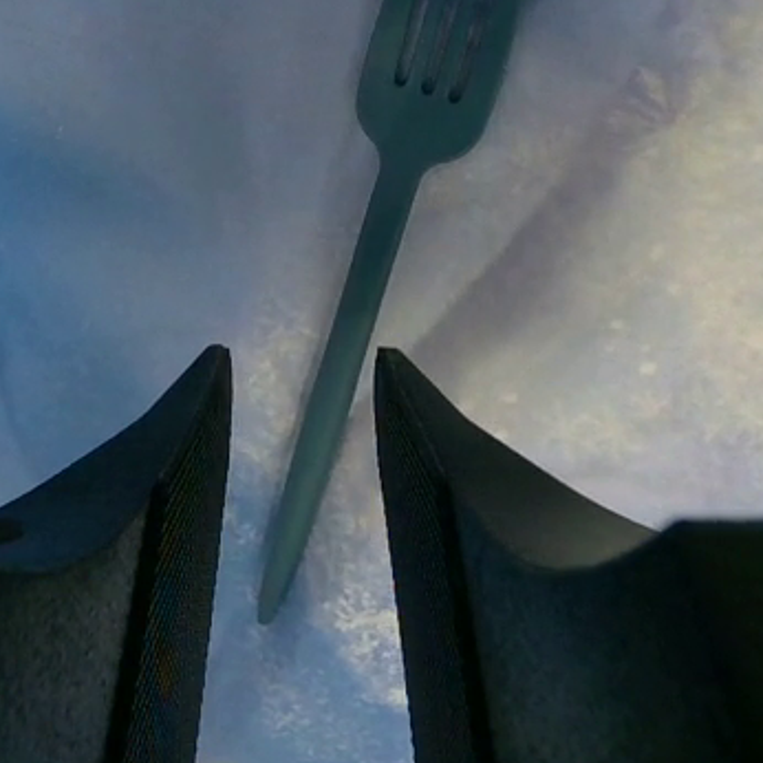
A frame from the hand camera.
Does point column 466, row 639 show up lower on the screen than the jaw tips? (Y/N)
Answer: Y.
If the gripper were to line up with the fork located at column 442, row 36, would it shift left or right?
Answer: I'd say right.
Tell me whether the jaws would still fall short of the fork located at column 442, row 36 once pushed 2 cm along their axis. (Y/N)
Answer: Y
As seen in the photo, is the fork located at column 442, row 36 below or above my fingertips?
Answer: In the photo, the fork located at column 442, row 36 is above the fingertips.
